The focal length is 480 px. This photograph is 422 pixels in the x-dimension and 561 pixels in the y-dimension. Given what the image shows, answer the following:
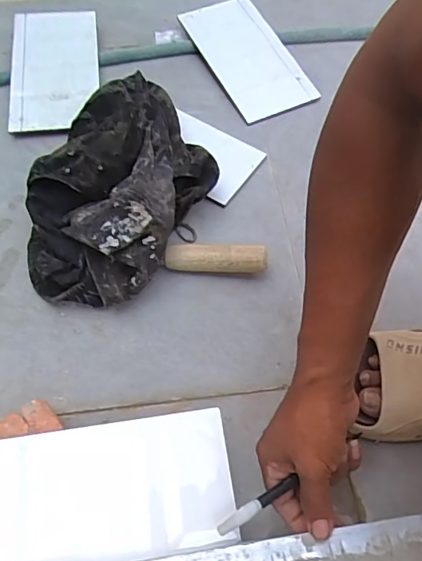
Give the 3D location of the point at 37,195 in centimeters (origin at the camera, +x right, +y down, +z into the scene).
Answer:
(-19.4, -9.6, 53.3)

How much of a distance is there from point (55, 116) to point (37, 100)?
0.145 ft

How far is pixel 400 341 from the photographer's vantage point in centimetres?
49.3

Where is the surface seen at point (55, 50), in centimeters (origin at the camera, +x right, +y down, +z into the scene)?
(-22.9, -33.9, 69.8)

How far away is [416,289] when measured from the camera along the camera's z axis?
22.98 inches

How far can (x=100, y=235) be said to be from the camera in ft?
1.640

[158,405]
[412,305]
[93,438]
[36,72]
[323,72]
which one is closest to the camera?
[93,438]

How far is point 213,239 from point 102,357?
20.4 cm

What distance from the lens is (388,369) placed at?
47.1 centimetres

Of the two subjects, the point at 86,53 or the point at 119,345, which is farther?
the point at 86,53

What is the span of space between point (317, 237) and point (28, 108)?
51.2cm

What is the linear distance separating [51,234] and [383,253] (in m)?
0.356

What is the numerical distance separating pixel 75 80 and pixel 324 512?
642 mm

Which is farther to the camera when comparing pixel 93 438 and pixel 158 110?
pixel 158 110

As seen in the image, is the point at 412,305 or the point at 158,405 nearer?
the point at 158,405

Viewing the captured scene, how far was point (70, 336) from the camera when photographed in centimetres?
54.1

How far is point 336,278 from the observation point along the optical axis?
14.02 inches

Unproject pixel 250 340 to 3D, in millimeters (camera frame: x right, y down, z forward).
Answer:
(45, 69, 549)

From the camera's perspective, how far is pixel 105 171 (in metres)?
0.558

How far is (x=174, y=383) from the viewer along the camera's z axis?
52.0cm

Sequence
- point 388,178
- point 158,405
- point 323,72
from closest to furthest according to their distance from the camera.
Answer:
point 388,178
point 158,405
point 323,72

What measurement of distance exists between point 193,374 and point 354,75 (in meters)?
0.342

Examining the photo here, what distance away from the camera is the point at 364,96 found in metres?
0.297
